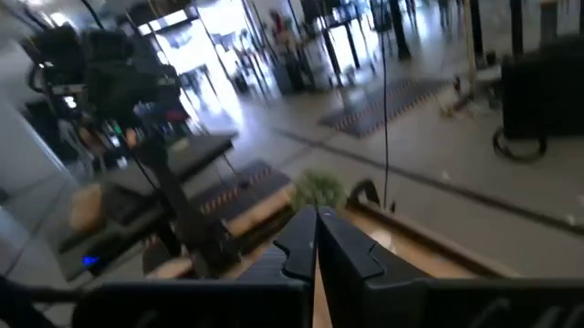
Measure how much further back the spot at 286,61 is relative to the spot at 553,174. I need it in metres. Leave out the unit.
2.65
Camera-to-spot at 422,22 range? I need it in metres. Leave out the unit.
4.02
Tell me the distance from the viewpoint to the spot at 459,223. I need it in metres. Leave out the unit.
1.70
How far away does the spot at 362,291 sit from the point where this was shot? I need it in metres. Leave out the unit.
0.06
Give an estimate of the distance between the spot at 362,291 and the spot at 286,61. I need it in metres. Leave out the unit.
4.62
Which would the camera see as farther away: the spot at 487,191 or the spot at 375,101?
spot at 375,101
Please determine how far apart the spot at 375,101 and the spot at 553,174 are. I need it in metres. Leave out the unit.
1.99
